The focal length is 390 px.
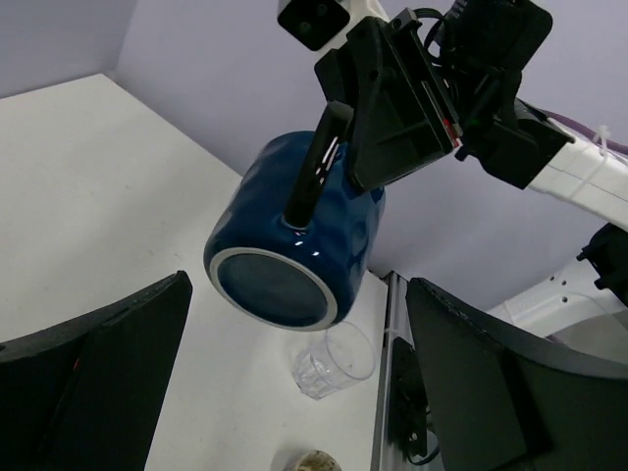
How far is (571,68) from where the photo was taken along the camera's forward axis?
1.873 feet

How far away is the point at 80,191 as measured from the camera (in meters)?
0.510

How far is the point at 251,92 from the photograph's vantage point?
713 millimetres

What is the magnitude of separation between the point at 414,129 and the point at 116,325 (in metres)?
0.206

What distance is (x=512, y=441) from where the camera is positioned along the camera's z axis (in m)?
0.071

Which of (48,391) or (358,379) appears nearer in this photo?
(48,391)

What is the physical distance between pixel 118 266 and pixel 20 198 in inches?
5.40

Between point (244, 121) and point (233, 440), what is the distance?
0.558 meters

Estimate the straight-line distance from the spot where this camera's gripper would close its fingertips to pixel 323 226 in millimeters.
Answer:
41

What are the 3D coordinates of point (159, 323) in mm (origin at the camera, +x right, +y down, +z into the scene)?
(-48, 27, 121)

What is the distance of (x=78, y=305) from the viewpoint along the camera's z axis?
0.417 meters

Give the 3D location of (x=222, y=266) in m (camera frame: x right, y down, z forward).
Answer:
(-0.046, 0.014, 0.194)

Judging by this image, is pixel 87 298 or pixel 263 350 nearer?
pixel 87 298

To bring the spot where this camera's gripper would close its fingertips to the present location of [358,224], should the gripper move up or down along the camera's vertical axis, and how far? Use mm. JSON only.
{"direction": "up", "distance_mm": 25}

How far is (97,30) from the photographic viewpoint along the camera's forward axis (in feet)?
2.040

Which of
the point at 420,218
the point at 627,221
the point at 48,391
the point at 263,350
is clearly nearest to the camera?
the point at 48,391

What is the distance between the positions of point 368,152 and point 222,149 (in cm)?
63.1

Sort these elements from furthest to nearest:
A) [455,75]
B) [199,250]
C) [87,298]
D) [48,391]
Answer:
[199,250], [87,298], [455,75], [48,391]

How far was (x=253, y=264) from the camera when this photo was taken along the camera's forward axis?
0.618 feet

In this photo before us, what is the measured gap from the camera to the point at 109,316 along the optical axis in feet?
0.323

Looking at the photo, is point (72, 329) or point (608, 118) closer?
point (72, 329)

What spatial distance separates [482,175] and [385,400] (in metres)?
0.437

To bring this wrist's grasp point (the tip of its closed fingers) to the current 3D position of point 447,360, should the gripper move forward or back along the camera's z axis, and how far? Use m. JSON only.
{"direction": "back", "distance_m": 0.045}

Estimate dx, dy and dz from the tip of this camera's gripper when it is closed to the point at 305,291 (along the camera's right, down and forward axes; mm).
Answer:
(2, 9, 44)

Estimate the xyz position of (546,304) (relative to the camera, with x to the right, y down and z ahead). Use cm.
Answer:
(29.5, 8.4, 48.1)

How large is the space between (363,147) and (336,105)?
4.1 centimetres

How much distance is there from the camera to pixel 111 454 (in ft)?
0.308
